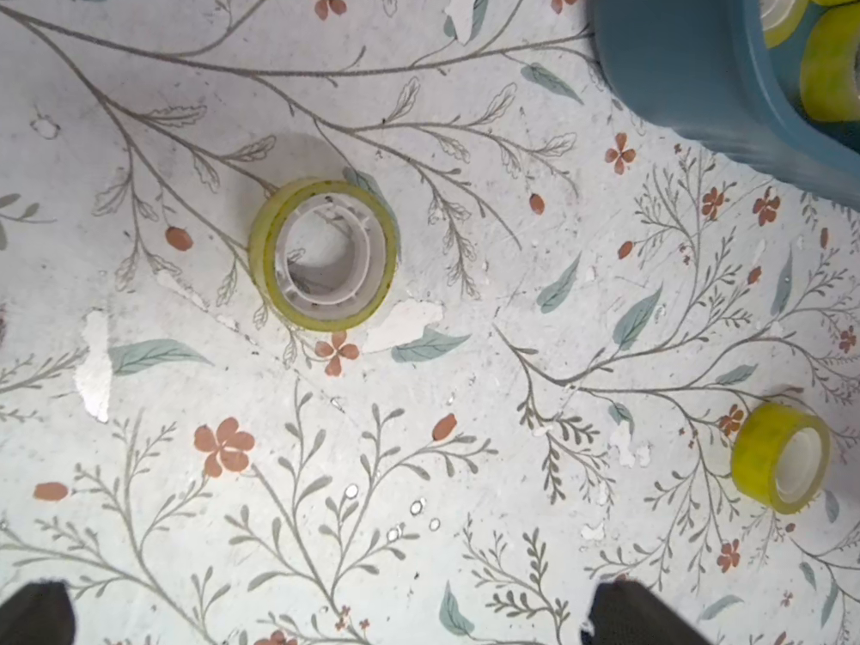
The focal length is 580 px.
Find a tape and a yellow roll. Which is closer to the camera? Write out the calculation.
Tape: at (326, 232), depth ~ 18.6 cm
Yellow roll: at (784, 443), depth ~ 26.9 cm
Depths: 18.6 < 26.9
Answer: tape
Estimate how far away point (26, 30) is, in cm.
14.7
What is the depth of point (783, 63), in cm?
26.2
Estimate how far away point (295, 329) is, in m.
0.189
